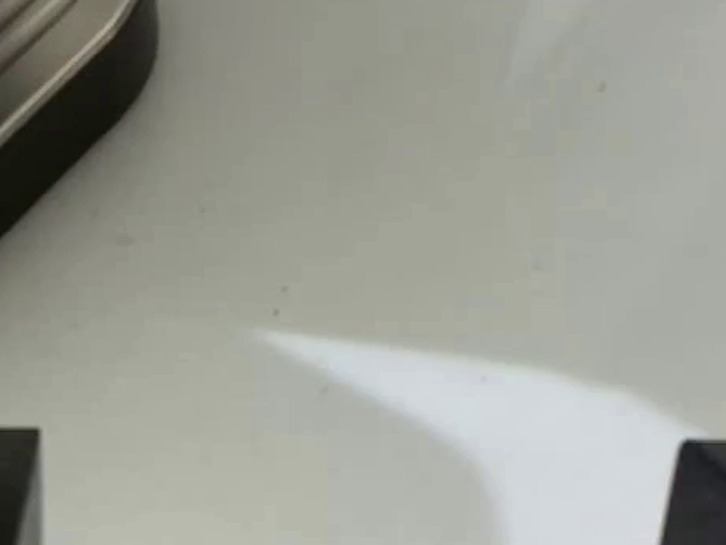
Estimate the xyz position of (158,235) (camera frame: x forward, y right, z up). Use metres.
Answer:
(0.334, -0.059, 0.011)

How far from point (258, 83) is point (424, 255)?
0.260 feet

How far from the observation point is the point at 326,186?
1.145 ft

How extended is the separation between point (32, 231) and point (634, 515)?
0.179 metres

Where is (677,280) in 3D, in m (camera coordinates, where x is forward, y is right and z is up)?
(0.341, 0.083, -0.003)

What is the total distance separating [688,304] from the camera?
33.7 cm

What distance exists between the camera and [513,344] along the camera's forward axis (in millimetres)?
325

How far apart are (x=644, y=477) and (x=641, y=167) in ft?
0.322

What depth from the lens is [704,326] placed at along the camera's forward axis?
13.12 inches

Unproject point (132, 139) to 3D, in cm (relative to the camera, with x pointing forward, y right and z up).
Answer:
(35.2, -7.0, 4.1)

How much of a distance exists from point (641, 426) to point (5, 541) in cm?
22.3

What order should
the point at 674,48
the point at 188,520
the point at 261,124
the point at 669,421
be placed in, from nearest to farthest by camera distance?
the point at 188,520 → the point at 669,421 → the point at 261,124 → the point at 674,48

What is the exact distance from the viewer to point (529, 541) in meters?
0.294

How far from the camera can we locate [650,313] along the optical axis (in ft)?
1.097

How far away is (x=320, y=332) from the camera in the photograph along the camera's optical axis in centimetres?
32.1

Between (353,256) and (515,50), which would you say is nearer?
(353,256)

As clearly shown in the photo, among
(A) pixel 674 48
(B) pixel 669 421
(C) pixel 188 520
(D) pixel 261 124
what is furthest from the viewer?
(A) pixel 674 48

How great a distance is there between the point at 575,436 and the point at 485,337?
0.115 feet

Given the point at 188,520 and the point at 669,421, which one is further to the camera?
the point at 669,421

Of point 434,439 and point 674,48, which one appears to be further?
point 674,48

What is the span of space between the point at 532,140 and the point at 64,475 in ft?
0.560

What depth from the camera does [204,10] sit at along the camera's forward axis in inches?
15.07

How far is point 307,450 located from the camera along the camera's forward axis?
0.302 m
